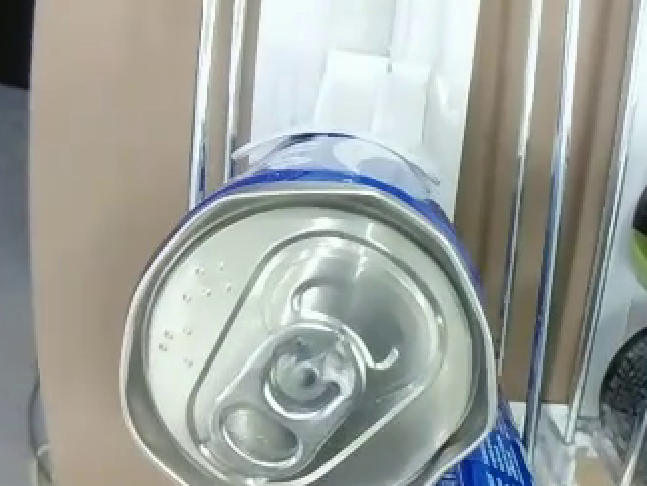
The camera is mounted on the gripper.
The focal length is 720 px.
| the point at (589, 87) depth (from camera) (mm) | 217 |
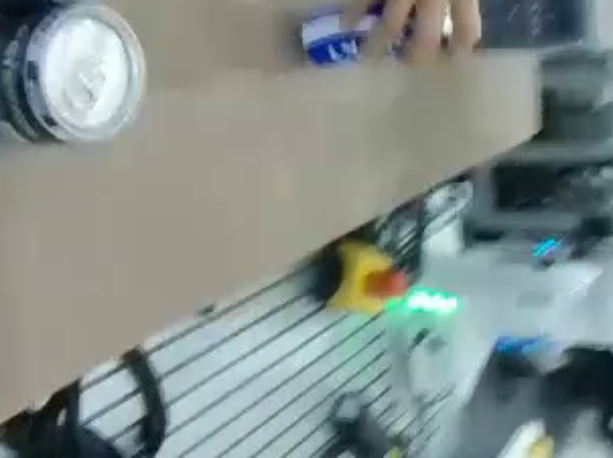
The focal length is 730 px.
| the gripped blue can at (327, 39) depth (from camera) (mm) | 636 |
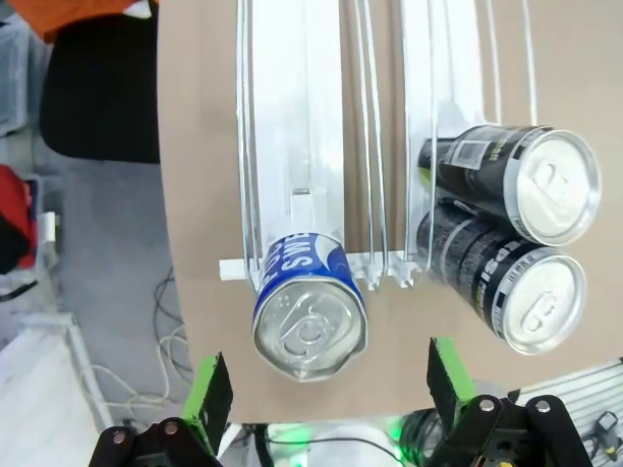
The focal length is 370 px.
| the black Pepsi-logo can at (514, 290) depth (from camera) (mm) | 151 |
